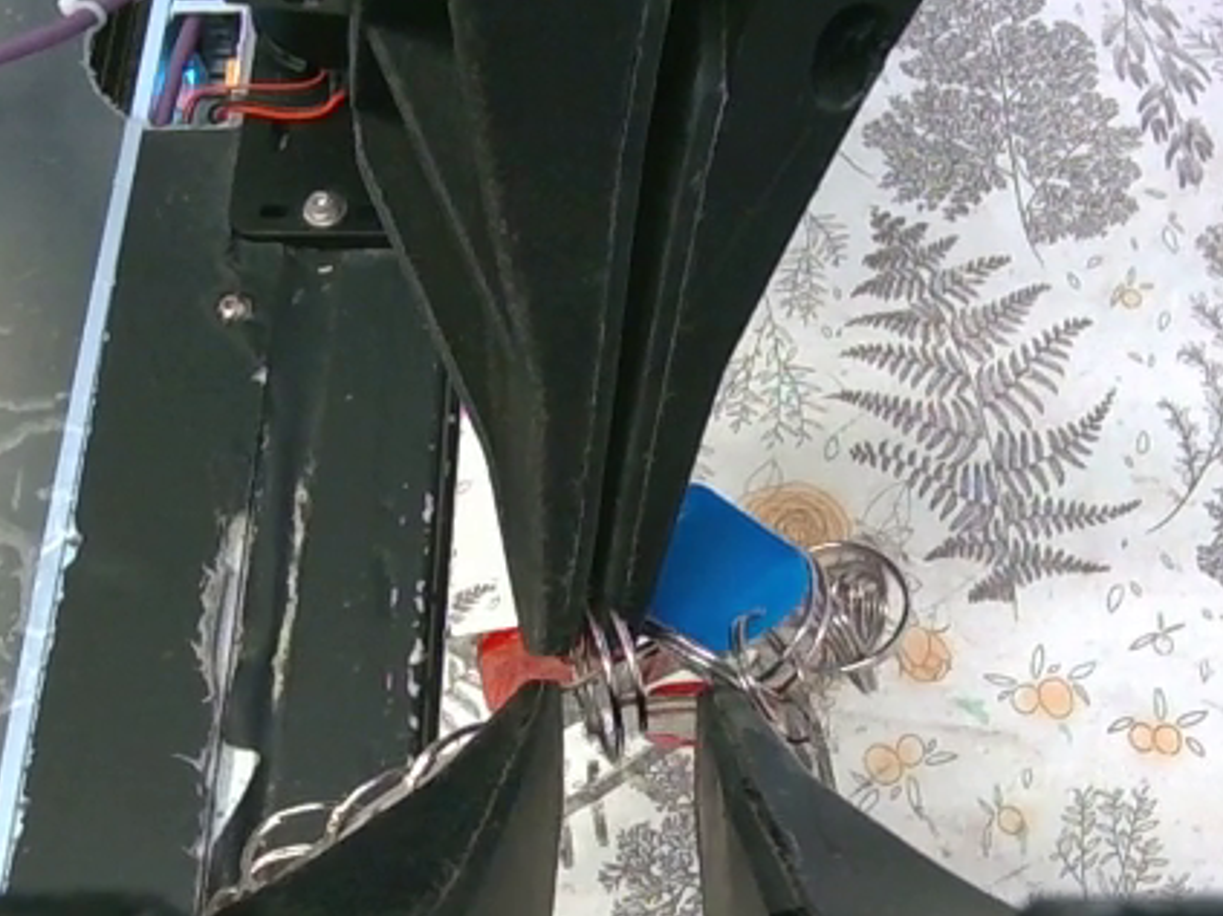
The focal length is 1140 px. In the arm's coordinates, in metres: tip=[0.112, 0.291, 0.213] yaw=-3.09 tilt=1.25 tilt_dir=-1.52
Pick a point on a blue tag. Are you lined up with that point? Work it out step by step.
Blue tag: at (727, 573)
Going straight down, the gripper lands at: (629, 881)
Error right in the image ≈ 0.013 m
Error up in the image ≈ 0.017 m
Image right, in the arm's axes = (cos(yaw), sin(yaw)) = (cos(-3.09), sin(-3.09)) = (-0.999, -0.052)
Image up, in the arm's axes = (-sin(yaw), cos(yaw)) = (0.052, -0.999)
Move = error right · image right + error up · image up = 0.013 · (-0.999, -0.052) + 0.017 · (0.052, -0.999) = (-0.012, -0.018) m
New position = tip + move = (0.112, 0.291) + (-0.012, -0.018) = (0.100, 0.273) m
Distance to move = √((-0.012)² + (-0.018)²) = 0.022 m
Lined up (within 0.02 m)? 0.022 ≥ 0.02, so no
